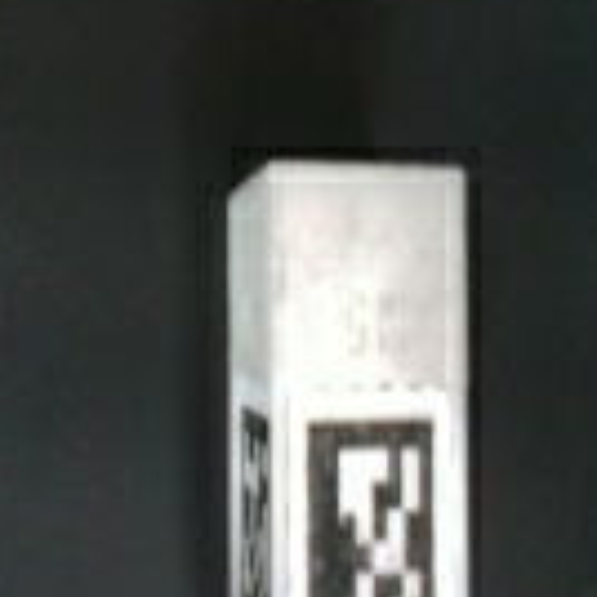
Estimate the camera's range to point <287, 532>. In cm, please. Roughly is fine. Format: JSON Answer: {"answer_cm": 10}
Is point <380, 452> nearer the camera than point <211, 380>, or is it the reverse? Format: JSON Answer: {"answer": "point <380, 452>"}
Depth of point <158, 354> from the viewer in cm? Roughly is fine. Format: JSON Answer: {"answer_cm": 12}
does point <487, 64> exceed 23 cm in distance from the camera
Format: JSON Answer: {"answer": false}
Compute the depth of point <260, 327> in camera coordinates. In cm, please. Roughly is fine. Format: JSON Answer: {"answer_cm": 11}
